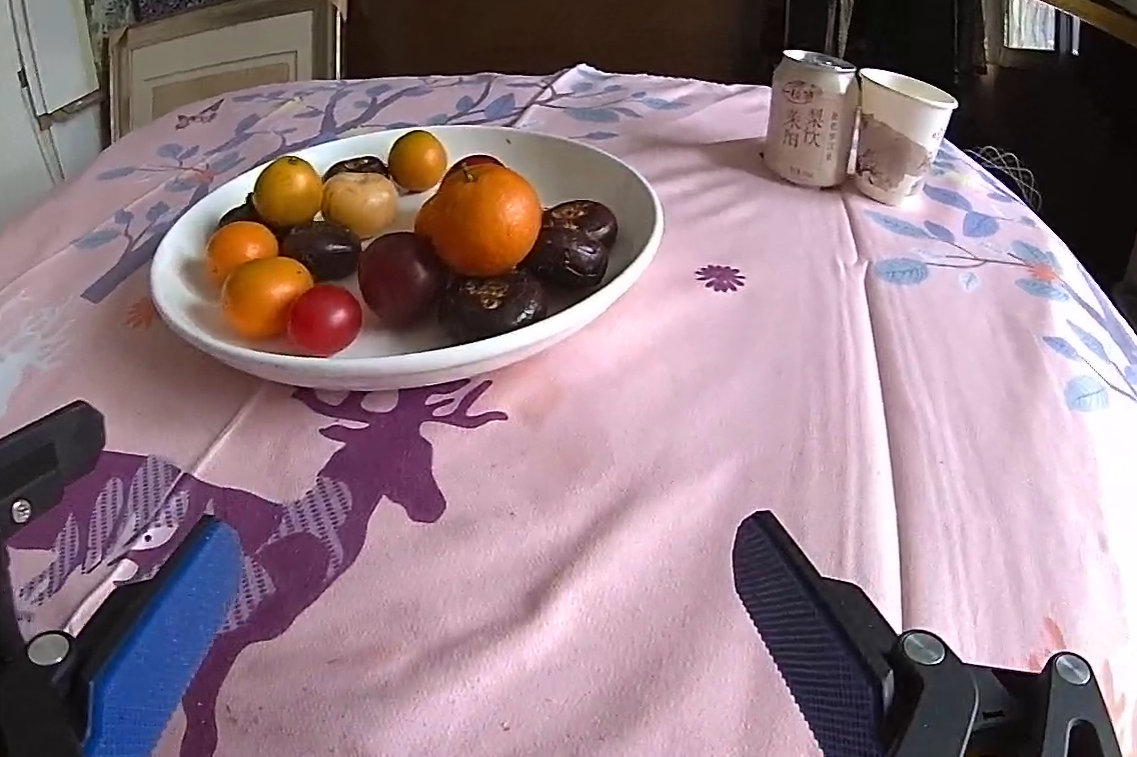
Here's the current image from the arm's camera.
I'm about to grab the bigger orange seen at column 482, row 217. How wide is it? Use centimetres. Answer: Best guess: 4 centimeters.
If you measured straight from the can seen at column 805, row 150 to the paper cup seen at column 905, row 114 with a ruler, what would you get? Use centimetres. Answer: Roughly 8 centimeters in a straight line.
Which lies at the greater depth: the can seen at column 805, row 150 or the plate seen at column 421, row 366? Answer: The can, by depth.
